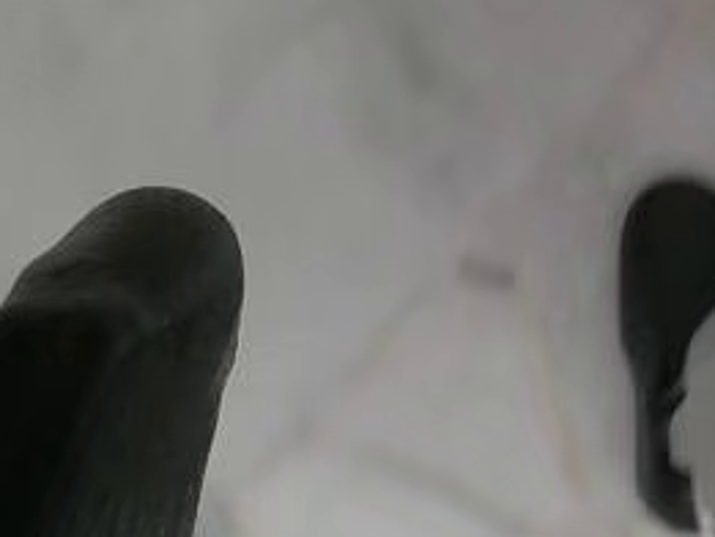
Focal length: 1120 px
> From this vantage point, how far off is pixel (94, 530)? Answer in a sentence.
The camera sees pixel (94, 530) at a depth of 2.8 inches.
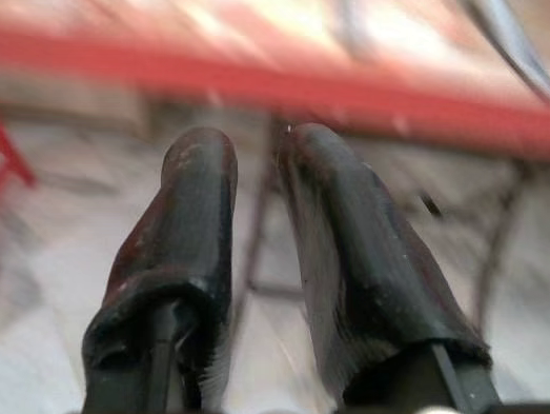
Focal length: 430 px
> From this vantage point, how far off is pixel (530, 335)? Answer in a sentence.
The camera sees pixel (530, 335) at a depth of 33.0 inches.
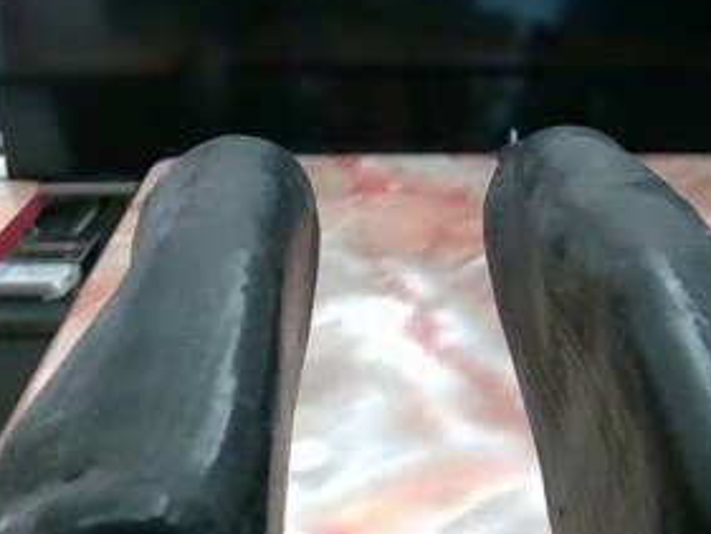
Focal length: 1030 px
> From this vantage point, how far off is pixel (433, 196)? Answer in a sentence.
The camera sees pixel (433, 196) at a depth of 32.4 inches.
